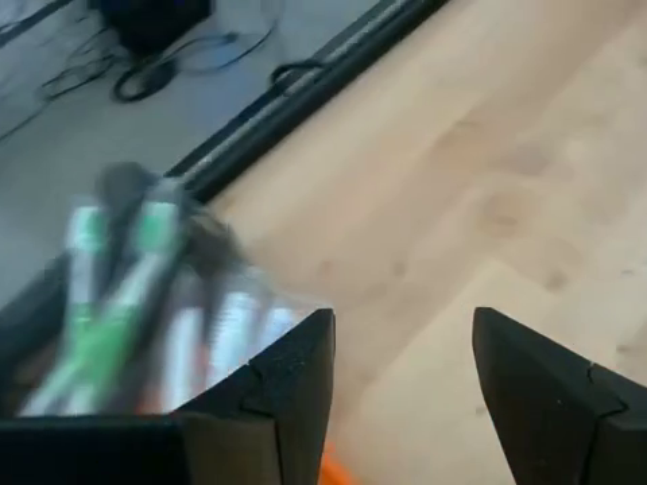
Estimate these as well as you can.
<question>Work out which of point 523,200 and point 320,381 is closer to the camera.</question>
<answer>point 320,381</answer>
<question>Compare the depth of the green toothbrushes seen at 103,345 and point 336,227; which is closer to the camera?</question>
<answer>the green toothbrushes seen at 103,345</answer>
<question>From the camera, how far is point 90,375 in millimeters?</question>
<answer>~266 mm</answer>
